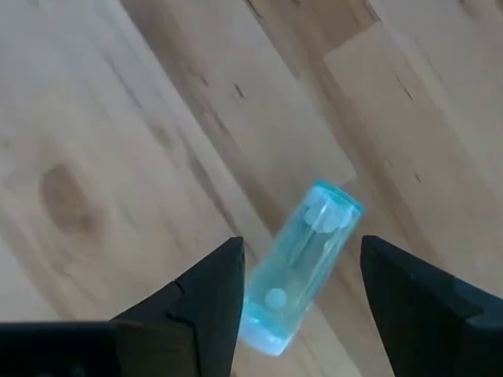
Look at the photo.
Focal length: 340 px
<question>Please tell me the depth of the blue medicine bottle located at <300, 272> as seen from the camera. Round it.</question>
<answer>About 0.13 metres.</answer>
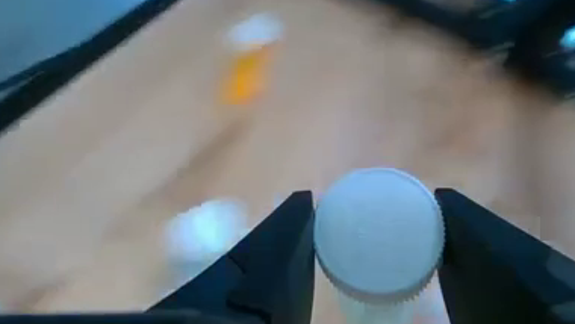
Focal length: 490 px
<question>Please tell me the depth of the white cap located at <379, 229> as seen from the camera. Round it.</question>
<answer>About 0.09 metres.</answer>
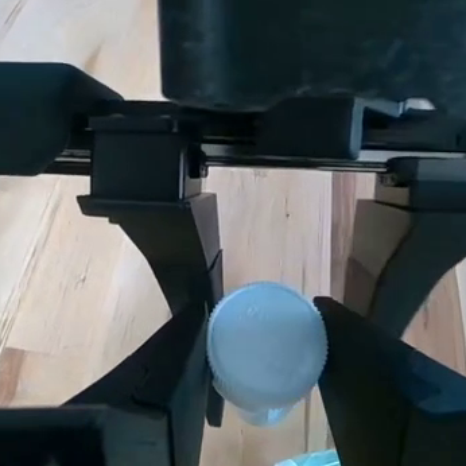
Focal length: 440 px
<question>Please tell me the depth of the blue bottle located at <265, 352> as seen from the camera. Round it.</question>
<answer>About 0.09 metres.</answer>
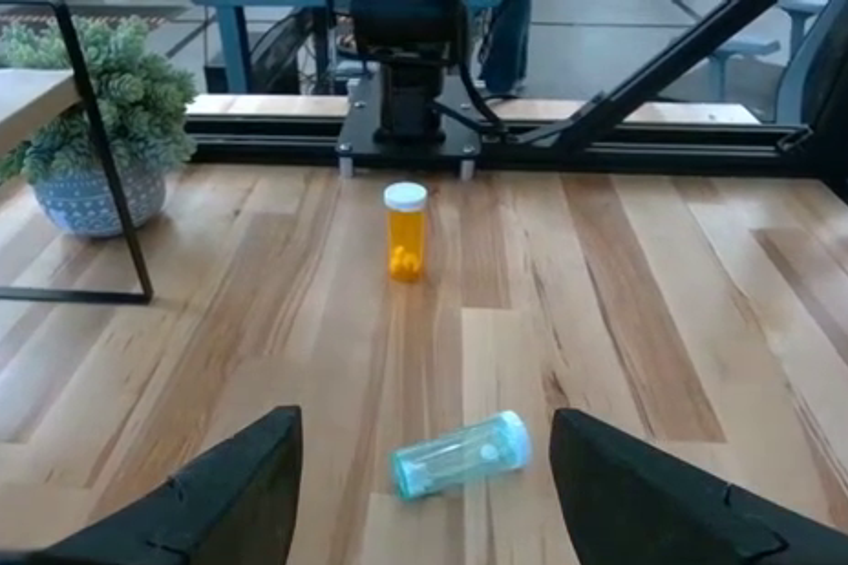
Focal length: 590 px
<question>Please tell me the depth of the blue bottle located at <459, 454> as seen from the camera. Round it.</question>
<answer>About 0.27 metres.</answer>
